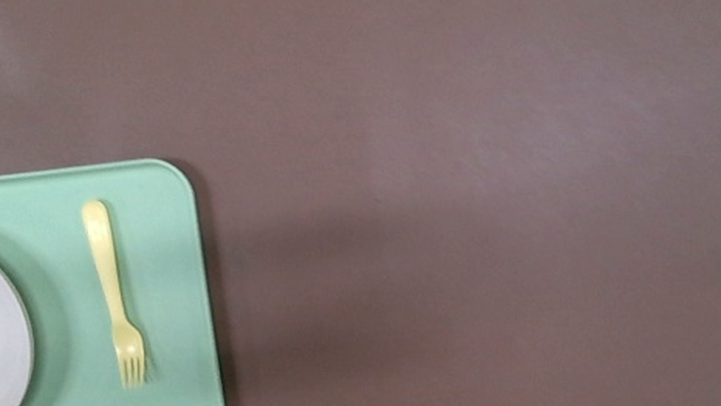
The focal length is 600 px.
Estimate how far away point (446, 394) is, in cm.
49.7
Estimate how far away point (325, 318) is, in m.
0.496
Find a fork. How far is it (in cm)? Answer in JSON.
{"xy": [112, 295], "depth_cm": 49.9}
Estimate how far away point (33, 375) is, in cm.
51.7
